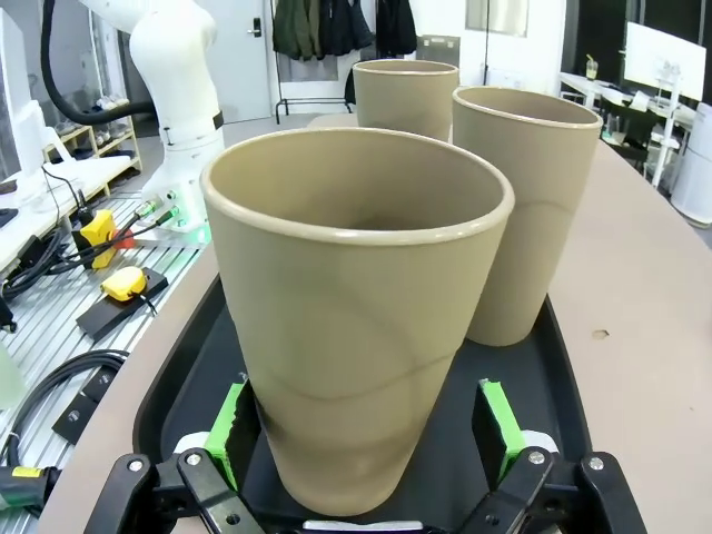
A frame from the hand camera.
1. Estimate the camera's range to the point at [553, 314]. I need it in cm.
Looks like 26.8 centimeters.
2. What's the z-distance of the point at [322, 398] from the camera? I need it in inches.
4.1 inches from the camera.
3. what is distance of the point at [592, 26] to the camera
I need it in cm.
It's roughly 293.4 centimeters from the lens.
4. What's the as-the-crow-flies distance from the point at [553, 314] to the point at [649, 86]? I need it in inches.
About 121.7 inches.
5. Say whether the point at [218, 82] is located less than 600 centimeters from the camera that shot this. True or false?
True.
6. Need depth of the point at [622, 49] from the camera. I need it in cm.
It's 299.4 centimeters away.
